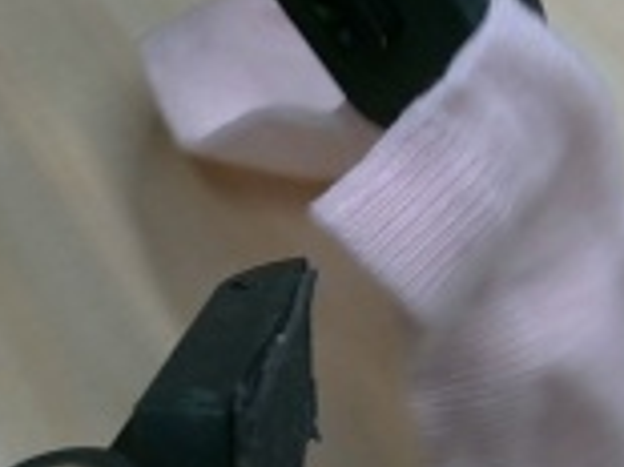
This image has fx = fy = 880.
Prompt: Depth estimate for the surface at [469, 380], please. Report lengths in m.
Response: approx. 0.127 metres

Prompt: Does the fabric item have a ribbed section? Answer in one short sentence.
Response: Yes, part of the fabric is ribbed.

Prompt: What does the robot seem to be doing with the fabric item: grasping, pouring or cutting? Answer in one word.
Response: Grasping

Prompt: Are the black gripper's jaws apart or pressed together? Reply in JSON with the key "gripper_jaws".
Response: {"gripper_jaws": "apart"}

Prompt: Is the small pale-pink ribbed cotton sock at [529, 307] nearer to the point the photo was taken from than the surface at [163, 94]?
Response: yes

